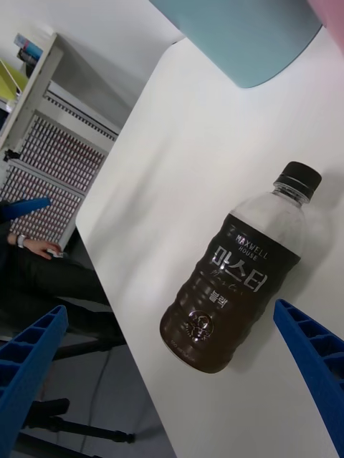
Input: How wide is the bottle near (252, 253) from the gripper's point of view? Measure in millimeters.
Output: Something like 65 mm.
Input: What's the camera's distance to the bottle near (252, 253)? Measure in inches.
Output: It's roughly 8.3 in from the lens.
